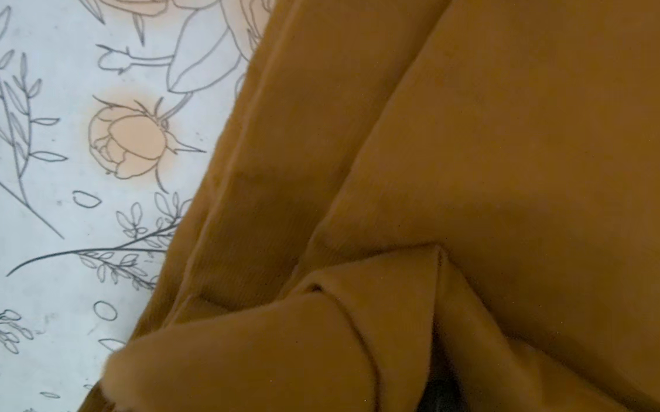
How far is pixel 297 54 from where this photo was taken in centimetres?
7.7

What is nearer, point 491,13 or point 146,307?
point 491,13

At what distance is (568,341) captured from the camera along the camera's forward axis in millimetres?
83

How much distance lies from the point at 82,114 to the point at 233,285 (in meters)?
0.05

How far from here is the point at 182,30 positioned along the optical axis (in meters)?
0.09

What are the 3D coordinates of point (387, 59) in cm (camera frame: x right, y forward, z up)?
(1.1, 7.5, 2.7)

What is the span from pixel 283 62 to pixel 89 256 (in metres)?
0.07

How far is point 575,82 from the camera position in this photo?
66 millimetres

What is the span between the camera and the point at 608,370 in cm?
8.3

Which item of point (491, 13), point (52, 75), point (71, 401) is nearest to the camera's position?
point (491, 13)

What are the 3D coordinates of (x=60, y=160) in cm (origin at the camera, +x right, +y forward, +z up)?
(-5.9, 10.6, 1.0)

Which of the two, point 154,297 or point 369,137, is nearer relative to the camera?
point 369,137

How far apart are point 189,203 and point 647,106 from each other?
0.10m

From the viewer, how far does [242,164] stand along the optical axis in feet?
0.29

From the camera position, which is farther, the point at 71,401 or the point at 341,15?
the point at 71,401

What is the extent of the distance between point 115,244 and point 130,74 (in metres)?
0.04

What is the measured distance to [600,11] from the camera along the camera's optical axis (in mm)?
61

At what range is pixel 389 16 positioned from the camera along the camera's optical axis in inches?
2.85

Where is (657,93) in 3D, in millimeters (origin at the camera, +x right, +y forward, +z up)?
(62, 62, 20)

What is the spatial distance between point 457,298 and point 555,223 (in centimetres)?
2.5

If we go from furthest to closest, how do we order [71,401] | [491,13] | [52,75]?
[71,401] → [52,75] → [491,13]

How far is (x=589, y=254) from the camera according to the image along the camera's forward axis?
7.5cm

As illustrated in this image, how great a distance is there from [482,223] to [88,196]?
9.1cm
